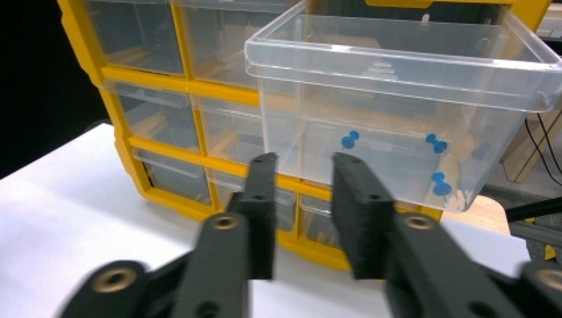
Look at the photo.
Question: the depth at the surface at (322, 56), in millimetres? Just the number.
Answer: 113

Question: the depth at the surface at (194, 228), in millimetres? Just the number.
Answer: 409

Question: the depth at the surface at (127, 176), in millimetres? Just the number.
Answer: 504

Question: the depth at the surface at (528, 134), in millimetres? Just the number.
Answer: 1249

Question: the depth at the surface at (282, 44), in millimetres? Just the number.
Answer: 117

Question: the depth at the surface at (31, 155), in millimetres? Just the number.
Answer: 1296

